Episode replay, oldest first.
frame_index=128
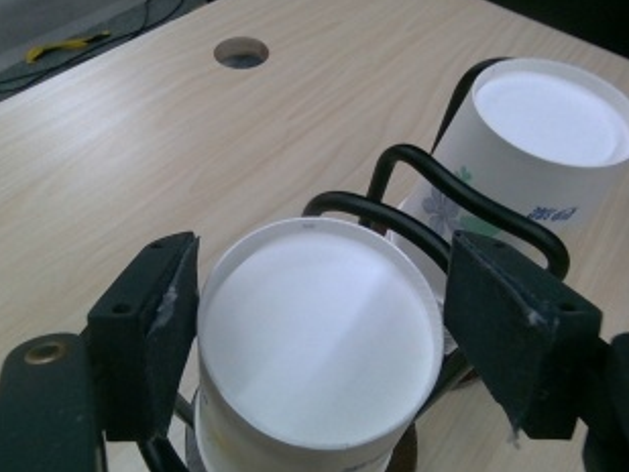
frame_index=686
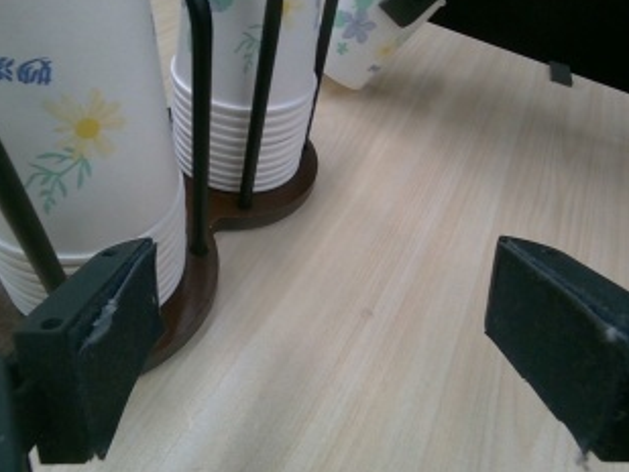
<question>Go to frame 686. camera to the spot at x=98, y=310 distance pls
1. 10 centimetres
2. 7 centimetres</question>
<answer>2.</answer>
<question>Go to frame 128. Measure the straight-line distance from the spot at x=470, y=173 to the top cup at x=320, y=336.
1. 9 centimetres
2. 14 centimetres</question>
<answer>1.</answer>
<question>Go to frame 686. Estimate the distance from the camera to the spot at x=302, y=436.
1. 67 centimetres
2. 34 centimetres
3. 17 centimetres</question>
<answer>3.</answer>
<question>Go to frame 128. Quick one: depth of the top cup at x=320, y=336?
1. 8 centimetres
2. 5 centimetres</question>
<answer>1.</answer>
